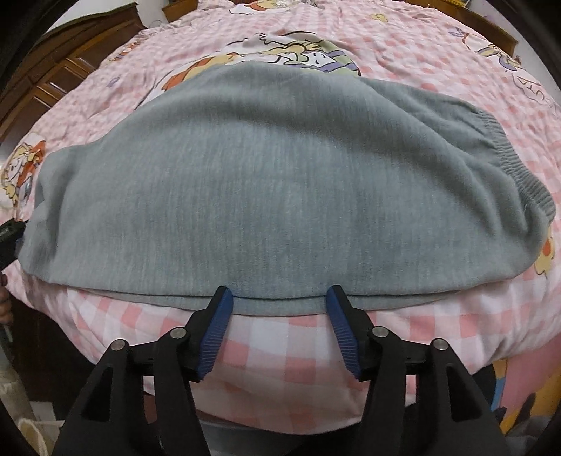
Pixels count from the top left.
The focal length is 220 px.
point (319,179) distance from viewpoint: 116 millimetres
camera range to point (193,309): 112 millimetres
point (214,185) z distance from camera: 122 millimetres
nearest to cam (point (372,359)|point (444,151)): point (372,359)
viewer distance to point (348,270): 106 millimetres
